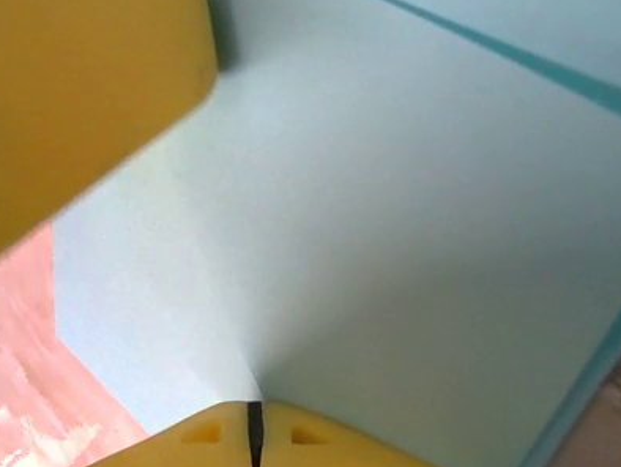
The z-distance from the camera to the paper at <431, 245> is 7 cm.
The camera is separated from the spot at pixel <520, 464> by 7 cm.
The spot at pixel <35, 436> is more remote from the camera than the spot at pixel <396, 109> by 11 cm.
In the depth comparison of the spot at pixel <87, 104> and the spot at pixel <211, 399>, the closer one is the spot at pixel <87, 104>.
The distance between the lens and the spot at pixel <486, 453> is 7 cm.
The spot at pixel <396, 205> is at a depth of 7 cm.
The real-world distance between the paper at <431, 245> and the spot at pixel <35, 436> is approximately 15 cm.
distance from the spot at pixel <211, 399> to the spot at pixel <87, 104> is roughly 6 cm
